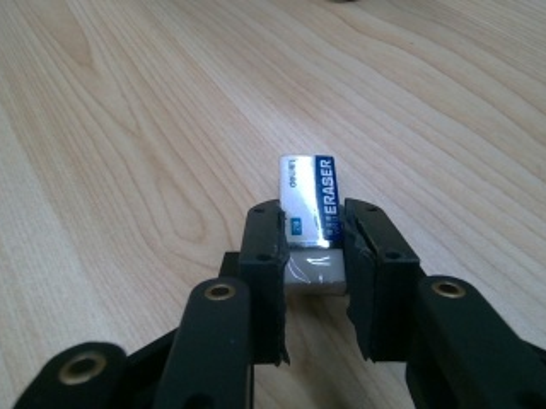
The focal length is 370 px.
**Question:** Tell me how far into the scene the spot at pixel (x=101, y=174) sits, measured from the camera. (in centimetres)
**Answer:** Somewhere near 13.5 centimeters.

**Question:** How far is the eraser at pixel (x=309, y=212) from where the picture was taken (centimetres)?
**Answer:** Approximately 8.9 centimeters.

**Question:** The spot at pixel (x=234, y=43) farther than the spot at pixel (x=63, y=312) by (centimetres)?
**Answer:** That's about 5.9 centimeters.

**Question:** Which one's further back, the spot at pixel (x=499, y=212) or the spot at pixel (x=205, y=45)?
**Answer:** The spot at pixel (x=205, y=45) is the more distant one.

**Question:** The spot at pixel (x=490, y=72) is how far from the camera (centimetres)?
**Answer:** Approximately 15.0 centimeters.

